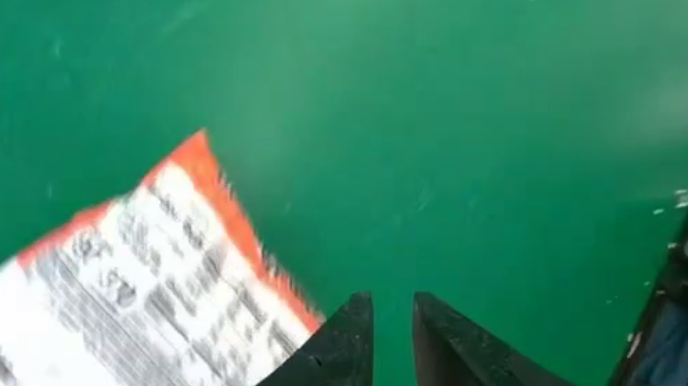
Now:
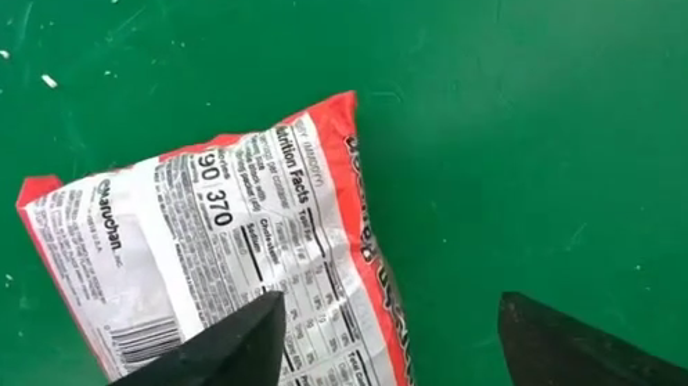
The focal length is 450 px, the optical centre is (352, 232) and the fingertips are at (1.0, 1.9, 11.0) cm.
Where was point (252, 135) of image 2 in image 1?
[121, 201]
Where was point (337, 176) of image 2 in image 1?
[220, 211]
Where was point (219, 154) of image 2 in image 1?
[94, 232]
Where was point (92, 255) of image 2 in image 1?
out of view
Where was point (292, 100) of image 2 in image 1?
[141, 159]
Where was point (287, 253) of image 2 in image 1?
[203, 303]
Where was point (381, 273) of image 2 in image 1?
[291, 282]
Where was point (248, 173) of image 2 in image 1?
[134, 242]
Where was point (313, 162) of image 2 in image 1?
[193, 207]
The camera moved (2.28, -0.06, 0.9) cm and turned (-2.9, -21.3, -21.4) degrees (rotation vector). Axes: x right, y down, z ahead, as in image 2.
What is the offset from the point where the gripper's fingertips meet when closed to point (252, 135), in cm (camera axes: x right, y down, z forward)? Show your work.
Same point in image 1: (121, 201)
Lens distortion: small
Without the rotation = (121, 201) rotated by (2.9, 21.3, 21.4) degrees = (329, 137)
Disparity in x = 329 - 252 = 77 px
Pixels from centre = 329 - 352 = -23 px
Depth = (focal length * move right - pixels from centre * move ahead) / disparity = (450 * 2.28 - (-23) * 0.9) / 77 = (1026 - (-20.7)) / 77 = 1046.7 / 77 = 13.6 cm
Right of the camera = (x - centre x) * depth / focal length = (252 - 352) * 13.6 / 450 = -3.0 cm
Down from the camera = (y - centre y) * depth / focal length = (135 - 232) * 13.6 / 450 = -2.9 cm
From the fingertips = (right, down, depth) - fingertips = (-3.0, -2.9, 13.6) - (1.0, 1.9, 11.0) = (-4.0, -4.8, 2.6) cm
Between the fingers? no
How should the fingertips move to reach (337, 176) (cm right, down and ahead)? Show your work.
Same point in image 1: (220, 211)
Lens distortion: small
Without the rotation = (220, 211) rotated by (2.9, 21.3, 21.4) degrees = (407, 175)
Disparity in x = 407 - 337 = 70 px
Pixels from centre = 407 - 352 = 55 px
Depth = (focal length * move right - pixels from centre * move ahead) / disparity = (450 * 2.28 - 55 * 0.9) / 70 = (1026 - 49.5) / 70 = 976.5 / 70 = 13.9 cm
Right of the camera = (x - centre x) * depth / focal length = (337 - 352) * 13.9 / 450 = -0.5 cm
Down from the camera = (y - centre y) * depth / focal length = (176 - 232) * 13.9 / 450 = -1.7 cm
From the fingertips = (right, down, depth) - fingertips = (-0.5, -1.7, 13.9) - (1.0, 1.9, 11.0) = (-1.5, -3.6, 2.9) cm
Between the fingers? no
